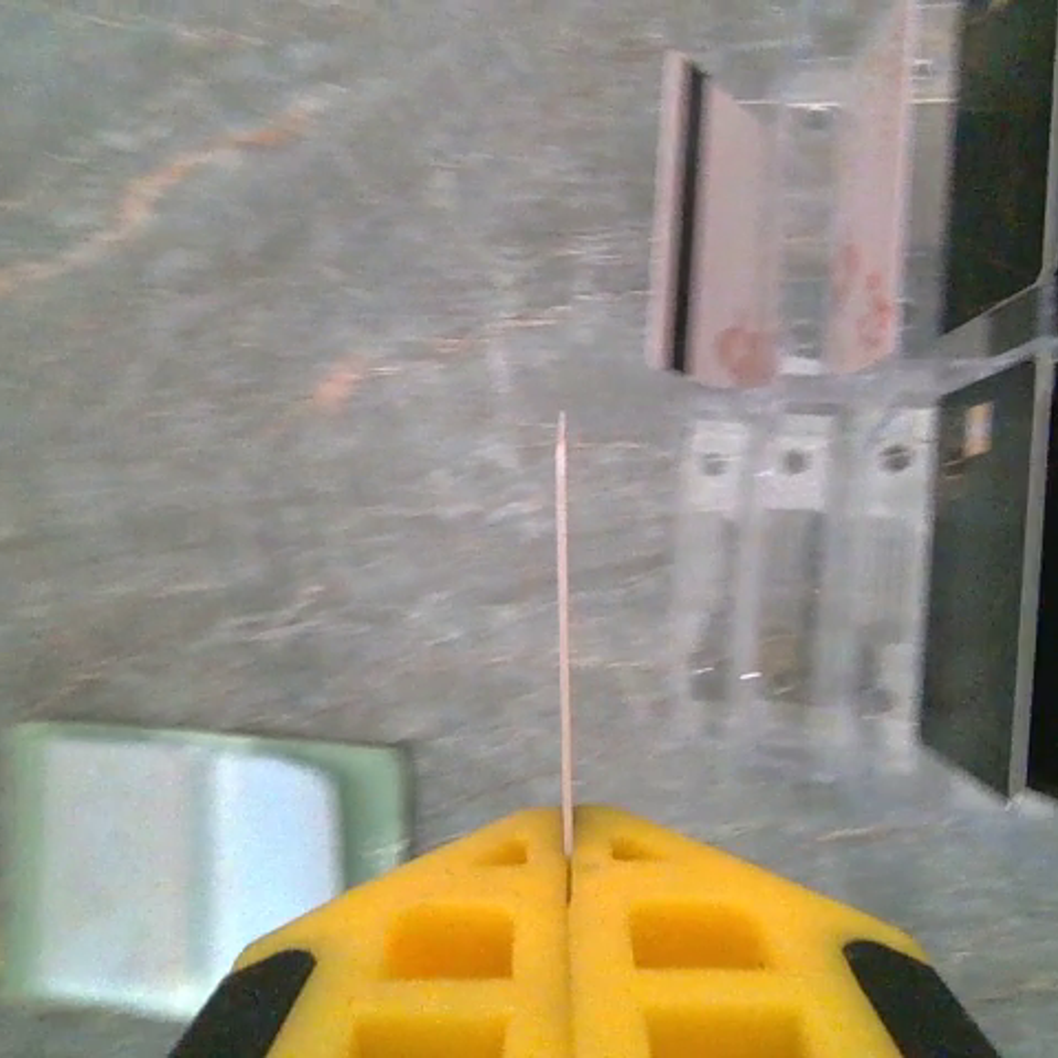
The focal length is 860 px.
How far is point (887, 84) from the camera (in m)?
0.212
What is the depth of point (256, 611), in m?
0.310
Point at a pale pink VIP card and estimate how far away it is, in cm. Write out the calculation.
Position in the image: (715, 320)
Endpoints: (712, 384), (717, 87)
Size in pixels = √((717 − 712)² + (384 − 87)²) = 297 px
True size ≈ 8.3 cm
Distance = focal length × true size ÷ size in pixels = 860 × 8.3 ÷ 297 = 24.0 cm
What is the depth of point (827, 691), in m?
0.261
